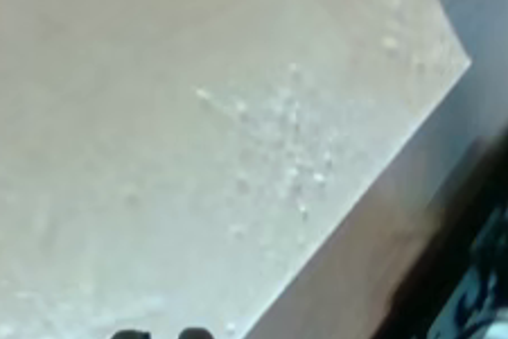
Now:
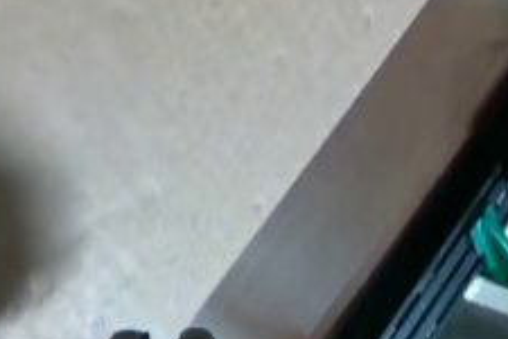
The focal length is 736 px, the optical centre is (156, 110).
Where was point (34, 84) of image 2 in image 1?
[74, 236]
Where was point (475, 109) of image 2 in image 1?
[392, 291]
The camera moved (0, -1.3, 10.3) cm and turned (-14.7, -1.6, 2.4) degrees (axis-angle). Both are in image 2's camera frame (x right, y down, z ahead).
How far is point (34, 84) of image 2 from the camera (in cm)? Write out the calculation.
Match in image 1: (74, 236)
Lens distortion: small
Without the rotation = (74, 236) rotated by (14.7, 1.6, -2.4) degrees = (97, 49)
Shift in x = 97 - 34 = 63 px
Pixels from centre = 97 - 156 = -59 px
Depth = (focal length * move right - pixels from centre * move ahead) / shift = (736 * 0 - (-59) * 10.3) / 63 = (0 - (-607.7)) / 63 = 607.7 / 63 = 9.6 cm
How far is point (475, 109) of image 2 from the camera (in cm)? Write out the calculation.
Match in image 1: (392, 291)
Lens distortion: small
Without the rotation = (392, 291) rotated by (14.7, 1.6, -2.4) degrees = (411, 89)
Shift in x = 411 - 475 = -64 px
Pixels from centre = 411 - 156 = 255 px
Depth = (focal length * move right - pixels from centre * move ahead) / shift = (736 * 0 - 255 * 10.3) / (-64) = (0 - 2626.5) / (-64) = -2626.5 / (-64) = 41.0 cm
